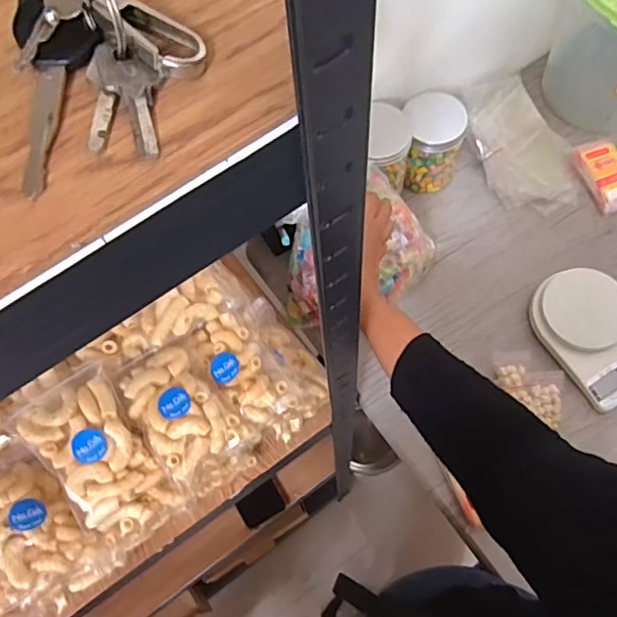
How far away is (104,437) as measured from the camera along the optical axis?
0.483m

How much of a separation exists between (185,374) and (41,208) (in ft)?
1.097

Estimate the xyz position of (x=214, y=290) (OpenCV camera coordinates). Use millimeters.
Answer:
(-90, -11, 543)

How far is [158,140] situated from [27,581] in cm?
42.3

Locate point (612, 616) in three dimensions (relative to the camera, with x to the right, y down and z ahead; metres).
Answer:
(0.189, 0.193, 0.309)

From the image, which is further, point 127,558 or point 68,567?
point 127,558

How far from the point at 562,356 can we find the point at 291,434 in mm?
377

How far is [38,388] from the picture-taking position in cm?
52.3

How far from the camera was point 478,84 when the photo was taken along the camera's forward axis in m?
0.888

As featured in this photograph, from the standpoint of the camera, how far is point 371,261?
576 mm

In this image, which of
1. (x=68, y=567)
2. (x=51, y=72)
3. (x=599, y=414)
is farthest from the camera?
(x=599, y=414)

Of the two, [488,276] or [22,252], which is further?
[488,276]

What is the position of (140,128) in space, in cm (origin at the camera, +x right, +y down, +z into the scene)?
(-5.7, -5.9, 20.1)

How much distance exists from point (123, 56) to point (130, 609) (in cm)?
93.5

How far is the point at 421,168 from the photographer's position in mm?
809

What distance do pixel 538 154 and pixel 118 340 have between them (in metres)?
0.660

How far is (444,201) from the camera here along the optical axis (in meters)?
0.848

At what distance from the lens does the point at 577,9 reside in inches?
31.73

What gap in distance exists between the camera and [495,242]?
31.45 inches

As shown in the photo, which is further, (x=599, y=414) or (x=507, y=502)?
(x=599, y=414)

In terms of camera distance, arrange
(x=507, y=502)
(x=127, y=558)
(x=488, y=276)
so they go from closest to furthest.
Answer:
(x=507, y=502)
(x=127, y=558)
(x=488, y=276)

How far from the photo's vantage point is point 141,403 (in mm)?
500

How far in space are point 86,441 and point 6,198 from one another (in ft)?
1.112
